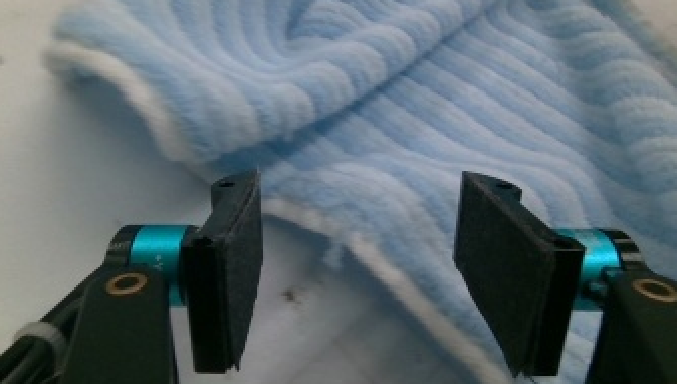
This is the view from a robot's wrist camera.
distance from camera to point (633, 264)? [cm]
7.7 centimetres

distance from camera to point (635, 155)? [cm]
17.9 centimetres

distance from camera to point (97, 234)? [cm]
12.9 centimetres

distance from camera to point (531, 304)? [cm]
7.3 centimetres

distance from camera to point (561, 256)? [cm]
7.0 centimetres

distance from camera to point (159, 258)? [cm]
7.5 centimetres

